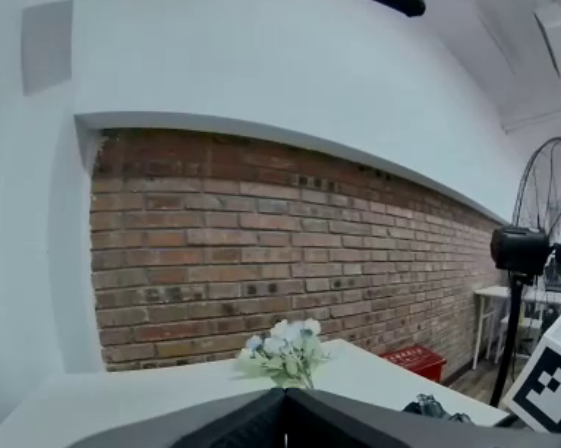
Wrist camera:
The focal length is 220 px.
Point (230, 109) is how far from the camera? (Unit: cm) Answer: around 65.9 cm
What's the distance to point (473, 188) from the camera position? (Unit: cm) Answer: around 135.5 cm
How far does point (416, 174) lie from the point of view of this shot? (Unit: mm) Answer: around 1041 mm
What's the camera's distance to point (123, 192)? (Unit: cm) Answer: around 62.7 cm
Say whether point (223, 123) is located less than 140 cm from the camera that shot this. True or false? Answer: true
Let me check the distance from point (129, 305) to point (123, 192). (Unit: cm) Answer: around 35.2 cm
